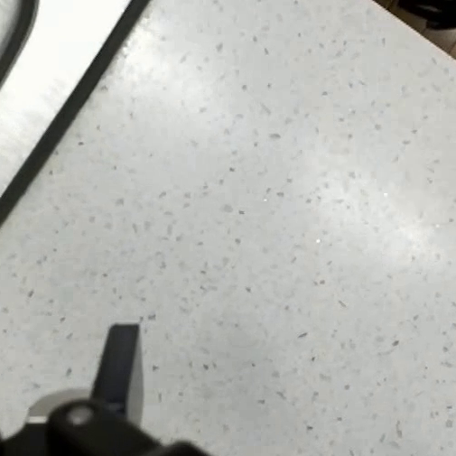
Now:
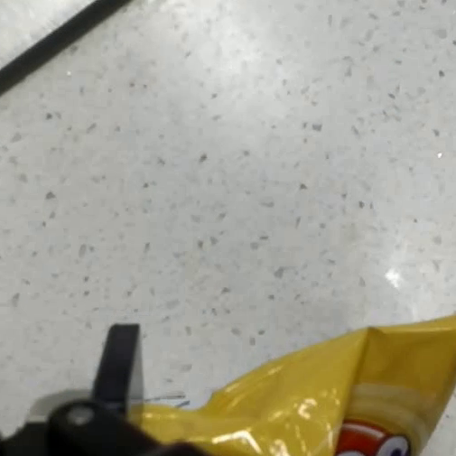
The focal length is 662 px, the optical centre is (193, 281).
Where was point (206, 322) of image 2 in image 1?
out of view
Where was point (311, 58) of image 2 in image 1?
[115, 252]
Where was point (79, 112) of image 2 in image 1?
out of view
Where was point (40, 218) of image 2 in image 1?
out of view
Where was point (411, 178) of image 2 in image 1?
[226, 321]
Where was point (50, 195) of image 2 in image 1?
out of view
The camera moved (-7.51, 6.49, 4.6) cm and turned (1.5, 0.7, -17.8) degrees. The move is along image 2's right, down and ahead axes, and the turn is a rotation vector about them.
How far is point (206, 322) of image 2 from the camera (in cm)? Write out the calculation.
In image 1: out of view, so can't triangulate
Depth: about 23.3 cm
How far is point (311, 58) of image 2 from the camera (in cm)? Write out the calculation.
In image 1: (115, 252)
Lens distortion: small
With the camera's turn undone = (115, 252) rotated by (-1.5, -0.7, 17.8) degrees = (117, 245)
Shift in x = 117 - 311 = -194 px
Pixels from centre = 117 - 193 = -76 px
Depth = (focal length * move right - pixels from centre * move ahead) / shift = (662 * (-7.51) - (-76) * 4.6) / (-194) = (-4971.62 - (-349.6)) / (-194) = -4622.02 / (-194) = 23.8 cm
